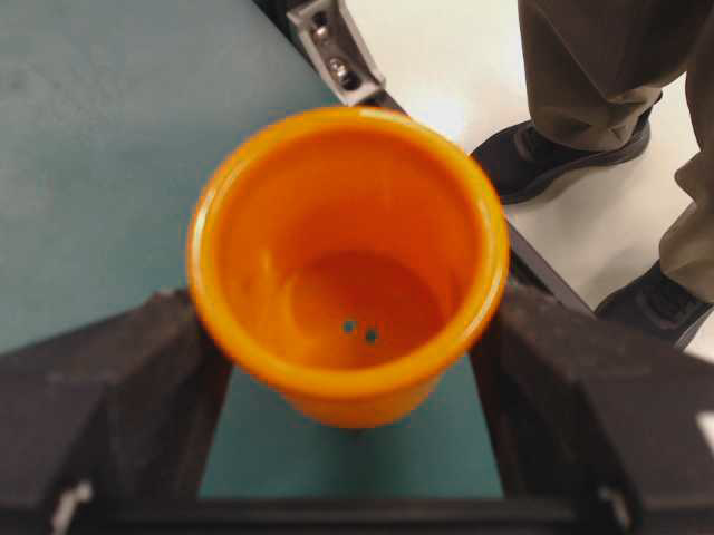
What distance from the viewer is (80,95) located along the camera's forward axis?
241 millimetres

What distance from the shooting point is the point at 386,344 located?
6.51 inches

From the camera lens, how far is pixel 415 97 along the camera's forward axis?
1.048m

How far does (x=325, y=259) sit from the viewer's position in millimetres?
167

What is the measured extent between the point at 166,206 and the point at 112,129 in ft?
0.122

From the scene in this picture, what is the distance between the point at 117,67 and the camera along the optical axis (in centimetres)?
24.7

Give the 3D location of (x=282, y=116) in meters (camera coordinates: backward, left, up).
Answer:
(-0.235, 0.020, 0.049)

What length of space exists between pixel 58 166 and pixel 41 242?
0.092ft

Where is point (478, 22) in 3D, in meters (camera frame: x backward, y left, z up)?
(-1.102, -0.208, 0.374)

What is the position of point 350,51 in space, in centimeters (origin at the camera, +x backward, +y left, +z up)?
(-24.3, -0.2, 7.2)

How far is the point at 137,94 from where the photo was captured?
24.1 cm

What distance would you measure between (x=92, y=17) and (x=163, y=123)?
6.0 centimetres

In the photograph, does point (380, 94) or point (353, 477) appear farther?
point (380, 94)

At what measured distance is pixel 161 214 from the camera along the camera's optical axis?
218mm

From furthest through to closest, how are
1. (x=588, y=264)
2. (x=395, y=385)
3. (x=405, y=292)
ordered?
(x=588, y=264), (x=405, y=292), (x=395, y=385)

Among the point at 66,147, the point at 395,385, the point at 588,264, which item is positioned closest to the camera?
the point at 395,385

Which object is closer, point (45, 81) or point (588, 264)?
point (45, 81)

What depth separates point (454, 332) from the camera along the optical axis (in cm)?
11.6

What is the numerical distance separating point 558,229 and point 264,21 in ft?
2.540

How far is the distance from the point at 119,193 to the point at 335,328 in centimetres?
9.6

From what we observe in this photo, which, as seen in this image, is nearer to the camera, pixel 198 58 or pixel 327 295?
pixel 327 295

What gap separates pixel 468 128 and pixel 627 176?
23.1 cm

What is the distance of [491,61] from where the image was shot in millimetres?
1069
